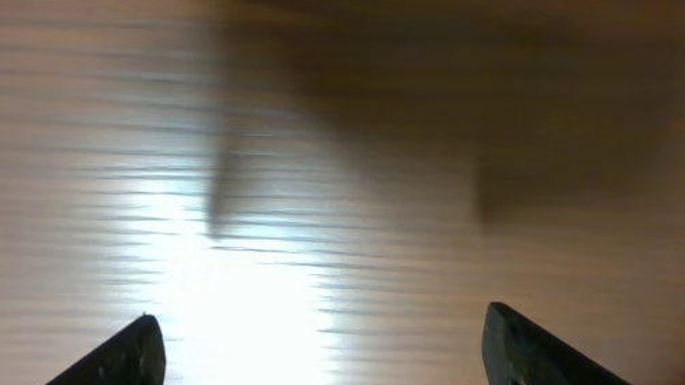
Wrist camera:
Checking: how far is the surface at column 522, row 44 from my camera right now? No need to be exact.
Answer:
~4 inches.
Of the surface at column 354, row 345 and the surface at column 388, row 48, which lies nearer to the camera?
Answer:
The surface at column 388, row 48.
In this picture, how far from the camera is the surface at column 265, row 367? No need to be exact.
Answer:
~5 inches.
distance camera the surface at column 221, row 184
No need to be exact.
Answer:
~4 inches.
What's the camera depth reading for the surface at column 263, row 213? No need to be exact.
Answer:
~5 inches.
At what distance from the camera does the surface at column 582, row 225 appear? No need to be exact.
Answer:
~5 inches.
